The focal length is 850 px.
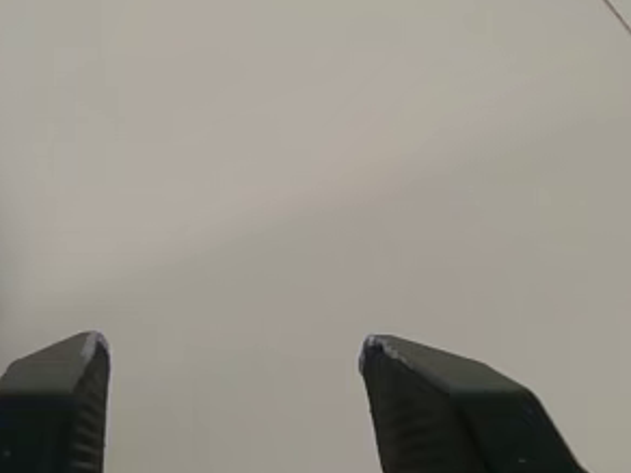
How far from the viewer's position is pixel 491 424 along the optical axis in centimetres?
7.2

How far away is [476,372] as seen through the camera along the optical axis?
0.083m

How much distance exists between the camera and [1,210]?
23.0 cm

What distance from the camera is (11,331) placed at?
21.6 centimetres

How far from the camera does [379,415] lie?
0.319ft

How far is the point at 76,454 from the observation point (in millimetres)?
68
